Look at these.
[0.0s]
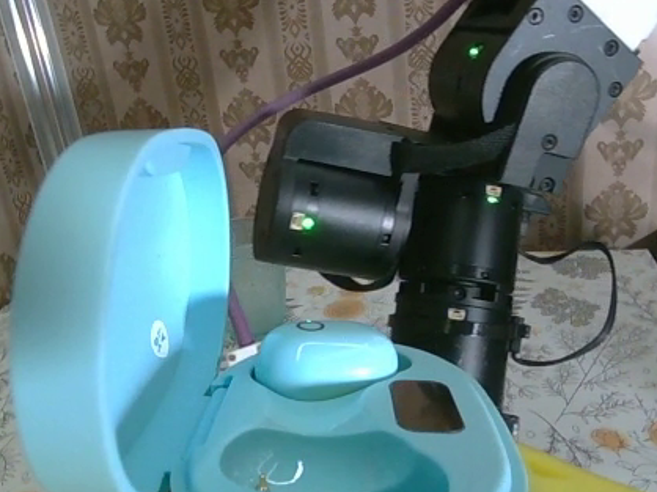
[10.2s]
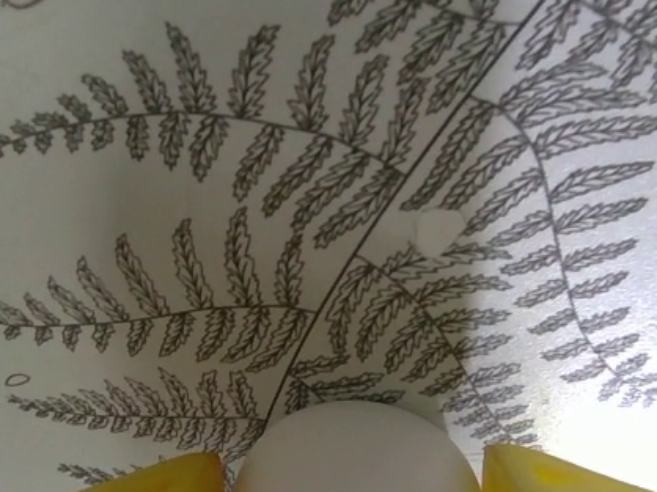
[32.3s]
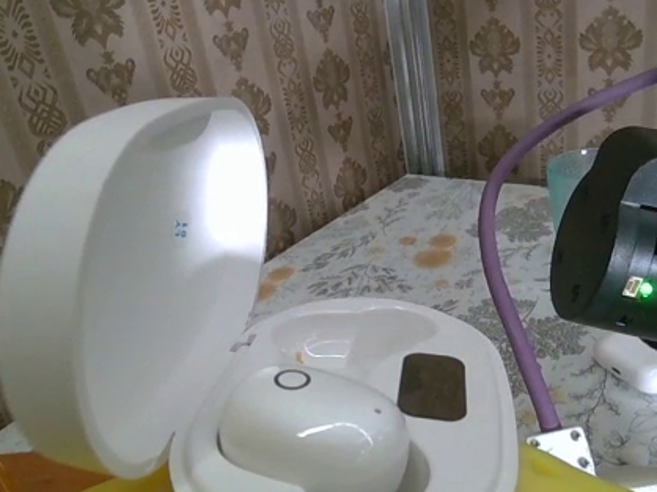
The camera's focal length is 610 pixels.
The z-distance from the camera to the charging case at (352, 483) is 6cm.
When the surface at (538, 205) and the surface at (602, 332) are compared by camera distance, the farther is the surface at (538, 205).
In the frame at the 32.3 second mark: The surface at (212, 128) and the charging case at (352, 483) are 5cm apart.
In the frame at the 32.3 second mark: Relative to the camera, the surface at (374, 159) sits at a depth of 84cm.
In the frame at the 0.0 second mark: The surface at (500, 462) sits 6cm from the camera.
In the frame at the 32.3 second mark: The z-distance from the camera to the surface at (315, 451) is 6cm.
